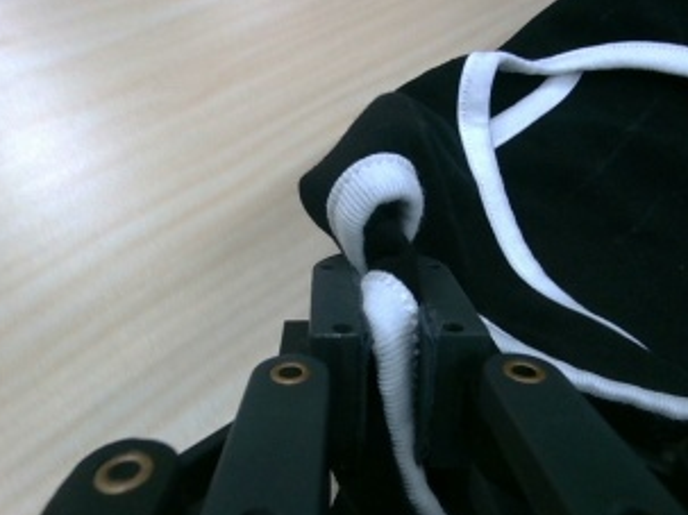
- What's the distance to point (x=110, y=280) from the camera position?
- 17.0 cm
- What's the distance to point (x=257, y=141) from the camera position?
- 21.1 cm
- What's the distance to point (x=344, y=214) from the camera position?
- 10.6 cm
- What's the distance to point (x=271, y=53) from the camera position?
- 24.7 cm
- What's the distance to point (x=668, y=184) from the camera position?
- 19.5 cm
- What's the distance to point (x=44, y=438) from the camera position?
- 14.0 cm
